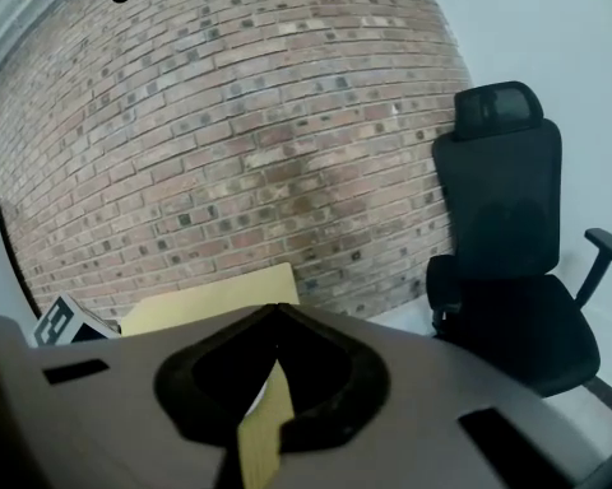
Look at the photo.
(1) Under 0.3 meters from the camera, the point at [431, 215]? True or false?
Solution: False
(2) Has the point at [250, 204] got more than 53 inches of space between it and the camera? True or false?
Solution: False
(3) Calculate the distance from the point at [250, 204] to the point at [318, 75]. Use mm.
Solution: 481 millimeters
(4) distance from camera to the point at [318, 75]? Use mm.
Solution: 472 millimeters
